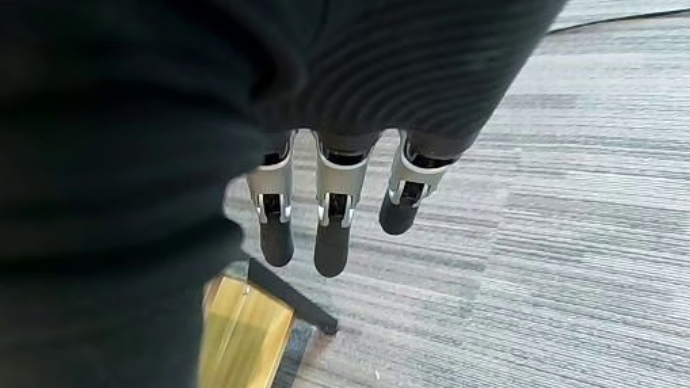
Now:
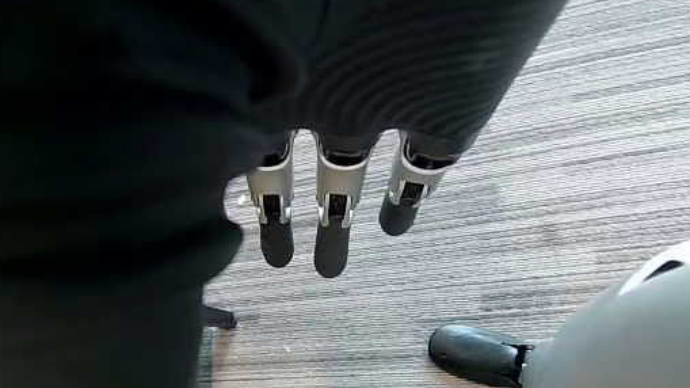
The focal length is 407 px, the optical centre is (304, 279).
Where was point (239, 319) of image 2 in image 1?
[341, 328]
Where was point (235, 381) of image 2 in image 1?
[316, 385]
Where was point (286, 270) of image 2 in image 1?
[403, 299]
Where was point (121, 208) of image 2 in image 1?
on the gripper
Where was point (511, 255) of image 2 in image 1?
[664, 374]
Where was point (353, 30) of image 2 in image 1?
on the gripper
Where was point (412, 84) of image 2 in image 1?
on the gripper
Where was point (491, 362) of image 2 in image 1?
out of view
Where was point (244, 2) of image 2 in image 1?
on the gripper
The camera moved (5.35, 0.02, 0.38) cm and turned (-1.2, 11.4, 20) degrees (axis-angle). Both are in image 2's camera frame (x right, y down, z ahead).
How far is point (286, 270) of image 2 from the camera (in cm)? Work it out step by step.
Same point in image 1: (403, 299)
Lens distortion: small
With the camera's turn undone = (403, 299) rotated by (1.2, -11.4, -20) degrees = (321, 270)
Disparity in x = 321 − 286 = 35 px
Pixels from centre = 321 − 304 = 17 px
Depth = (focal length × move right − pixels from centre × move ahead) ÷ disparity = (407 × 5.35 − 17 × 0.38) ÷ 35 = (2177.45 − 6.46) ÷ 35 = 2170.99 ÷ 35 = 62.0 cm
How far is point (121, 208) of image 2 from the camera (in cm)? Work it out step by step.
Same point in image 1: it moves with the camera, so can't triangulate
Depth by eye ≈ 4.6 cm
